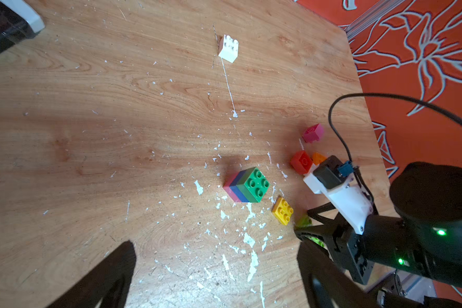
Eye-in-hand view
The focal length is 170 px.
Quick check: is the end effector to the left of the red brick @ 300,161? Answer: Yes.
Judging by the camera view, is the pink brick @ 313,133 within 250 millimeters of the gripper's fingertips, straight-line? Answer: No.
